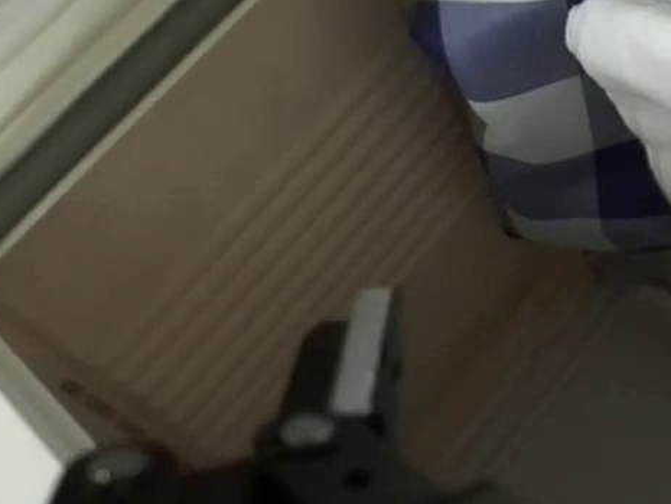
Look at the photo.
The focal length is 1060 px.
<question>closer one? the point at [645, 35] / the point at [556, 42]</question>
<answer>the point at [645, 35]</answer>
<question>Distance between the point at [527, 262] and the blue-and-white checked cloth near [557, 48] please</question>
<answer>15.3 centimeters</answer>
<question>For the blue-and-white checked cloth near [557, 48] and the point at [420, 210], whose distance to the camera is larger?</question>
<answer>the point at [420, 210]</answer>
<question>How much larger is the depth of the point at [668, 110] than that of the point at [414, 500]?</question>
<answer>21.1 centimeters</answer>
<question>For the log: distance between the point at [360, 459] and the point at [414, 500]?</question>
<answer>1.2 centimeters</answer>
